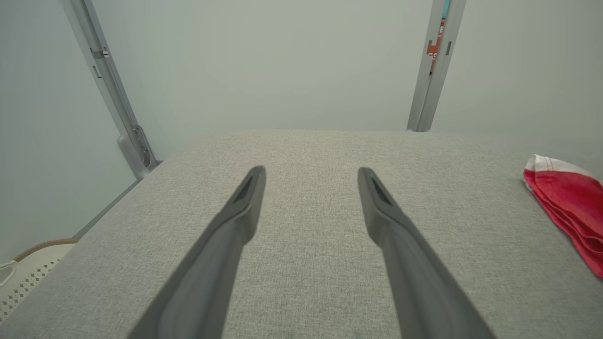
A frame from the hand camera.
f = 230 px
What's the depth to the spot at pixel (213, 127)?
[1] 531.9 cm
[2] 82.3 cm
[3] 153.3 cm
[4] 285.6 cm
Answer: 2
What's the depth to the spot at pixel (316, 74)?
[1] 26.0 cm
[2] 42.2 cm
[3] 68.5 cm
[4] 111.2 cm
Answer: 3
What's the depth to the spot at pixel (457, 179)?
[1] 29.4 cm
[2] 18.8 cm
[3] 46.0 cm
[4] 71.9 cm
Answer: 1
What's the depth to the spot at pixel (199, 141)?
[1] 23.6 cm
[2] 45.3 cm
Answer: 2
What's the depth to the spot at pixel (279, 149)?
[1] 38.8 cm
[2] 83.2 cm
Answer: 1
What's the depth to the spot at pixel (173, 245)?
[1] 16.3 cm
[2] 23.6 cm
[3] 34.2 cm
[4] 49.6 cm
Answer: 2
